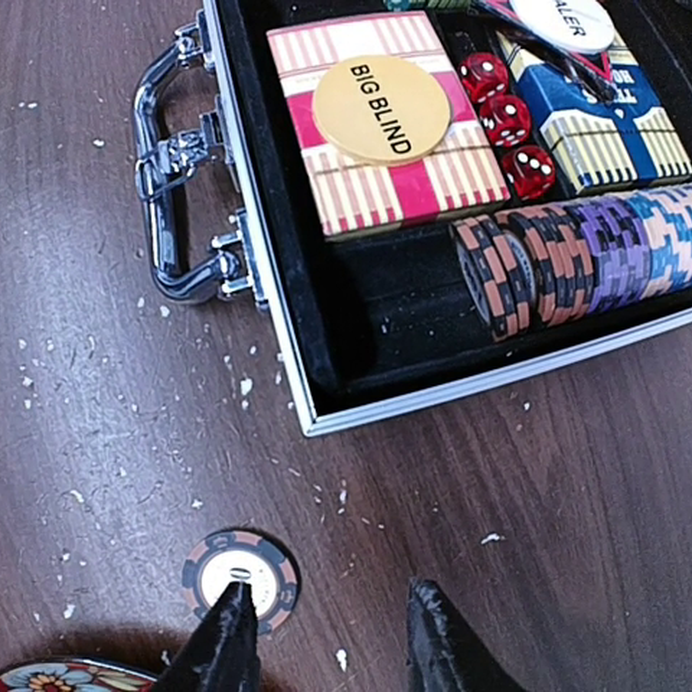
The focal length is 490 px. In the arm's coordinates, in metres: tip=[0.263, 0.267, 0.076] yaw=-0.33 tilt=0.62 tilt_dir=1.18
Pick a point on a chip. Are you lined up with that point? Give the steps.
Chip: pixel (224, 558)
Spot straight below the gripper: (325, 543)
Error right in the image ≈ -0.035 m
Error up in the image ≈ -0.006 m
Image right, in the arm's axes = (cos(yaw), sin(yaw)) = (cos(-0.33), sin(-0.33)) = (0.946, -0.324)
Image up, in the arm's axes = (-sin(yaw), cos(yaw)) = (0.324, 0.946)
Move = error right * image right + error up * image up = -0.035 * (0.946, -0.324) + (-0.006) * (0.324, 0.946) = (-0.035, 0.006) m
New position = tip + move = (0.263, 0.267) + (-0.035, 0.006) = (0.228, 0.273) m
Length of the move = sqrt((-0.035)^2 + 0.006^2) = 0.036 m
Lined up (within 0.02 m)? 0.036 >= 0.02, so no
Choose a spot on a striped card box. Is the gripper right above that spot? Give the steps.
Striped card box: pixel (457, 180)
Spot straight below the gripper: (325, 543)
Error right in the image ≈ 0.045 m
Error up in the image ≈ 0.116 m
Image right, in the arm's axes = (cos(yaw), sin(yaw)) = (cos(-0.33), sin(-0.33)) = (0.946, -0.324)
Image up, in the arm's axes = (-sin(yaw), cos(yaw)) = (0.324, 0.946)
Move = error right * image right + error up * image up = 0.045 * (0.946, -0.324) + 0.116 * (0.324, 0.946) = (0.080, 0.095) m
New position = tip + move = (0.263, 0.267) + (0.080, 0.095) = (0.343, 0.362) m
Length of the move = sqrt(0.080^2 + 0.095^2) = 0.124 m
Lined up (within 0.02 m)? 0.124 >= 0.02, so no
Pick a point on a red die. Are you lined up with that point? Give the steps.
Red die: pixel (483, 72)
Spot straight below the gripper: (325, 543)
Error right in the image ≈ 0.065 m
Error up in the image ≈ 0.171 m
Image right, in the arm's axes = (cos(yaw), sin(yaw)) = (cos(-0.33), sin(-0.33)) = (0.946, -0.324)
Image up, in the arm's axes = (-sin(yaw), cos(yaw)) = (0.324, 0.946)
Move = error right * image right + error up * image up = 0.065 * (0.946, -0.324) + 0.171 * (0.324, 0.946) = (0.117, 0.141) m
New position = tip + move = (0.263, 0.267) + (0.117, 0.141) = (0.380, 0.408) m
Length of the move = sqrt(0.117^2 + 0.141^2) = 0.183 m
Lined up (within 0.02 m)? 0.183 >= 0.02, so no
